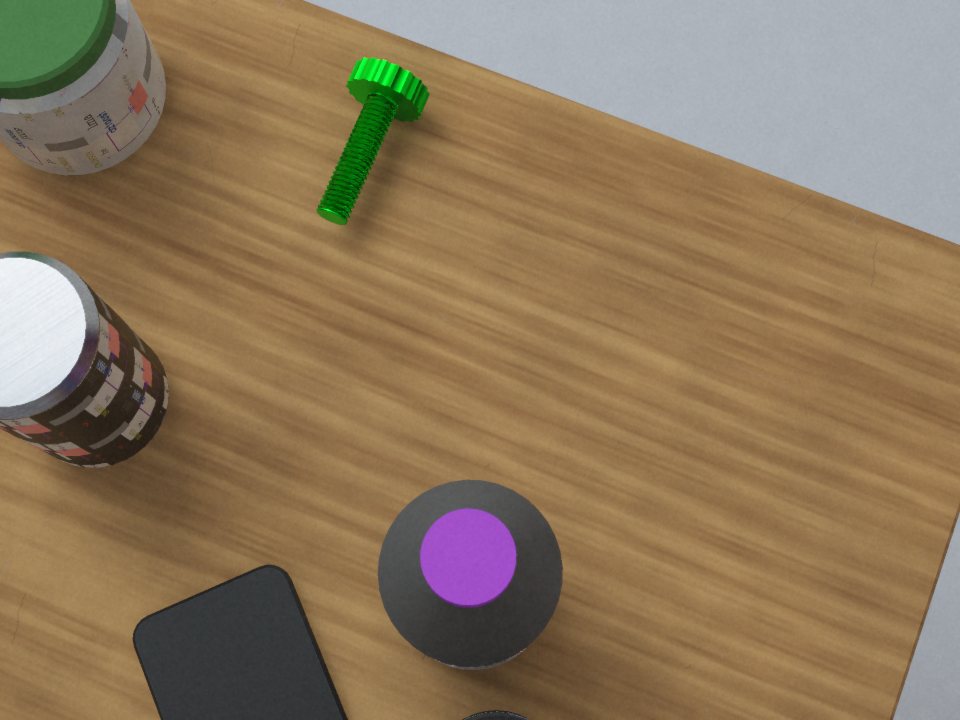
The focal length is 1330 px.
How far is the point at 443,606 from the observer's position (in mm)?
436

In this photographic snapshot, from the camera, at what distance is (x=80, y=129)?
23.37 inches

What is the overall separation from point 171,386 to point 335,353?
7.8cm

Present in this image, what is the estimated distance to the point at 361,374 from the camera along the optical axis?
24.38 inches

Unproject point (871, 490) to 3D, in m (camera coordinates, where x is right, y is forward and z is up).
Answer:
(0.179, 0.605, -0.060)

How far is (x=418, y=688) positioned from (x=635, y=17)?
107.3cm

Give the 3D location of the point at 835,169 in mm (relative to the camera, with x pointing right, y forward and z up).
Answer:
(389, 1451, 209)

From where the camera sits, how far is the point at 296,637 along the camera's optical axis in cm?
58.3

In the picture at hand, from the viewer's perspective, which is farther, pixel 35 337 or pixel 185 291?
pixel 185 291

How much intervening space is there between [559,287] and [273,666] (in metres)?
0.217

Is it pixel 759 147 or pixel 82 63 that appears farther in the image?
pixel 759 147

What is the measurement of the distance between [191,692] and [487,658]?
0.590 ft

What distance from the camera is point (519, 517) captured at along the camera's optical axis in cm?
45.7

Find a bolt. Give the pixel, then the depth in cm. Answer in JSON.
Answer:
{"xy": [380, 106], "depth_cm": 62.3}

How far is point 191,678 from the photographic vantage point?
0.579 metres

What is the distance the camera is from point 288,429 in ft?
2.011

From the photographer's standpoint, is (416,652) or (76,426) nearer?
(76,426)

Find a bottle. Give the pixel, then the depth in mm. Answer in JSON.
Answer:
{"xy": [470, 573], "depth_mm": 413}

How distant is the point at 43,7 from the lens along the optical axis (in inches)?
21.98
